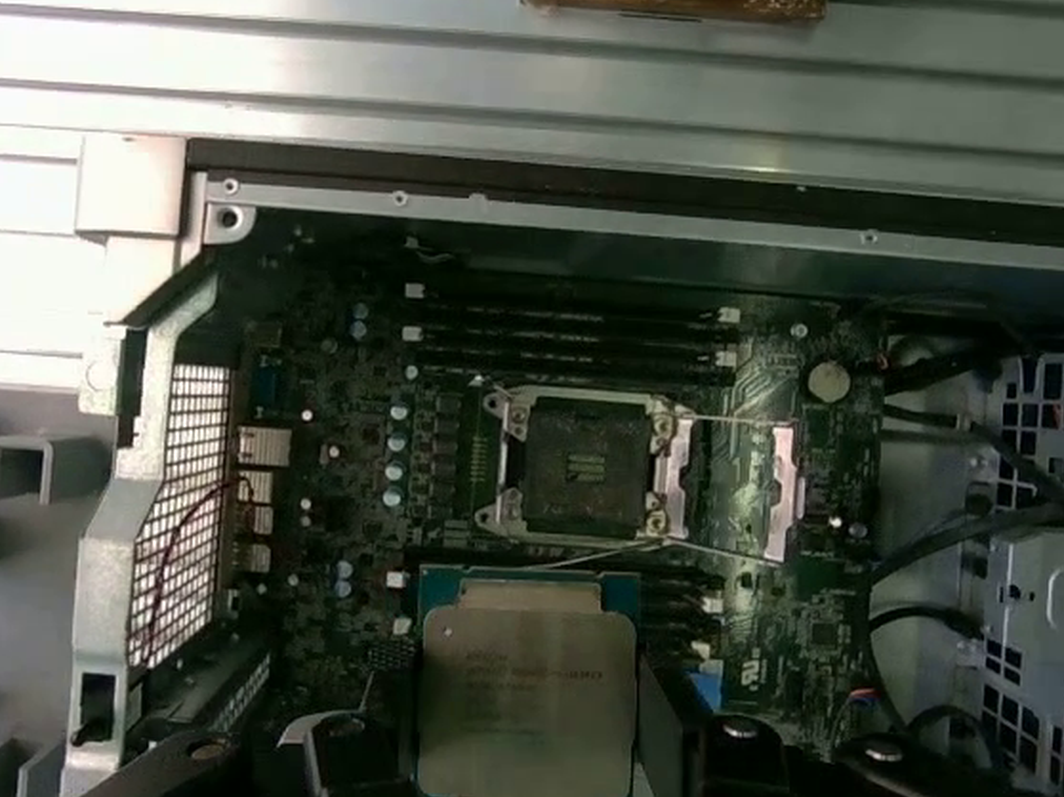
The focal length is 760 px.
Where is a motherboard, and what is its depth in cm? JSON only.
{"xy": [443, 412], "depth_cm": 36.3}
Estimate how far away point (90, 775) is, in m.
0.215
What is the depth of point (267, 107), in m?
0.394
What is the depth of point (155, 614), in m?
0.257
